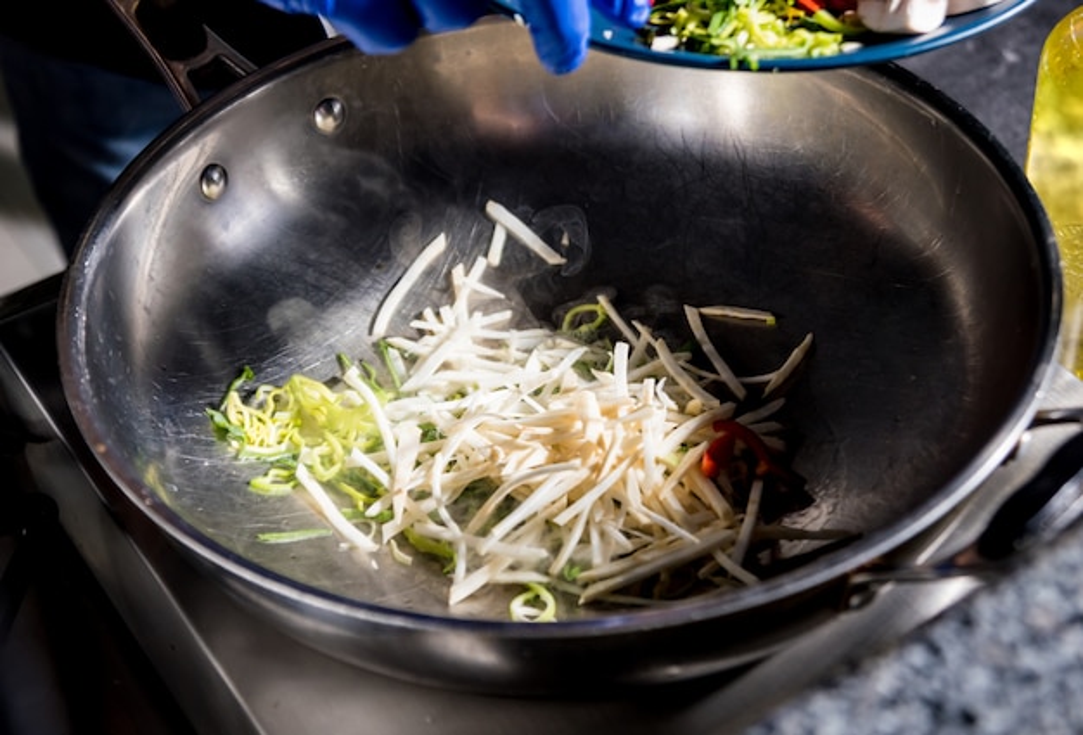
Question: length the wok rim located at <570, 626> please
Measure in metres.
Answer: approximately 0.330 metres

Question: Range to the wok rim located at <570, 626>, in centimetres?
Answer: approximately 60.6 centimetres

